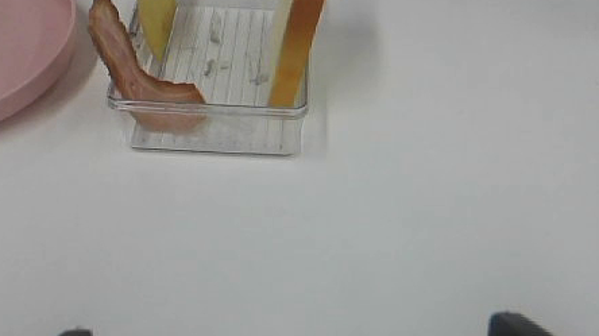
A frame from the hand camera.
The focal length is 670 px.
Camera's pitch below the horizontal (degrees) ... 48
